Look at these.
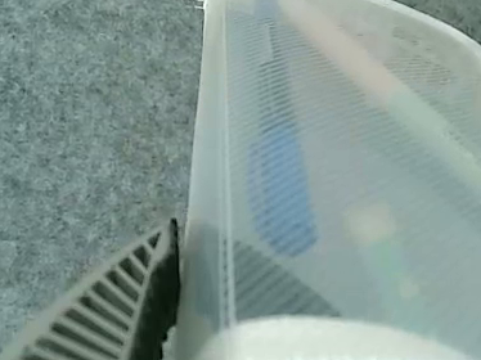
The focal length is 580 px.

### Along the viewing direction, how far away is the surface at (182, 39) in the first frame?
approximately 9.2 in

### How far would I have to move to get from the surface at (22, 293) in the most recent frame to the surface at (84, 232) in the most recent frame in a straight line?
approximately 1.3 in

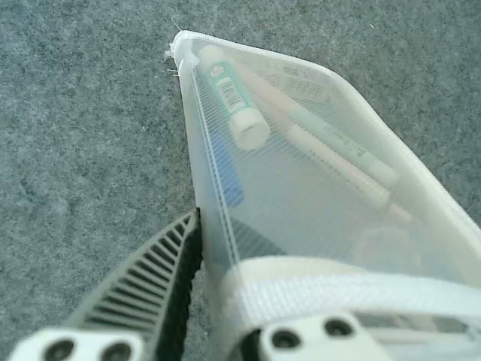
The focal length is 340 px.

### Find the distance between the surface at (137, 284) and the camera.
approximately 3.7 in

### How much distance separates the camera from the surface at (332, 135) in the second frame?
approximately 9.5 in

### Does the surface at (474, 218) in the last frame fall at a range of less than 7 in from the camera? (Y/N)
N

